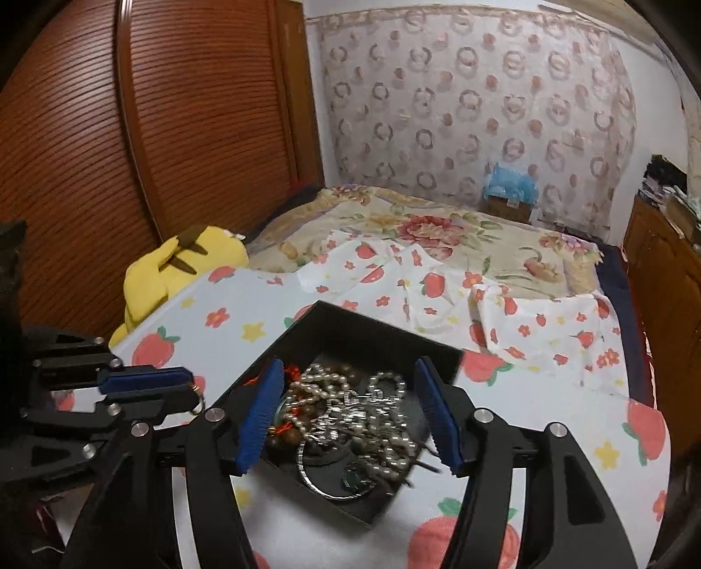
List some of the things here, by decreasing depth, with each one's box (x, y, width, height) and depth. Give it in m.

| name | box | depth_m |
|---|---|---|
| blue plastic bag | [483, 164, 55, 41] | 1.452 |
| brown cardboard box | [485, 196, 47, 28] | 1.421 |
| floral blanket | [248, 185, 353, 114] | 0.804 |
| yellow plush toy | [109, 225, 139, 123] | 0.517 |
| black open box | [235, 301, 227, 223] | 0.235 |

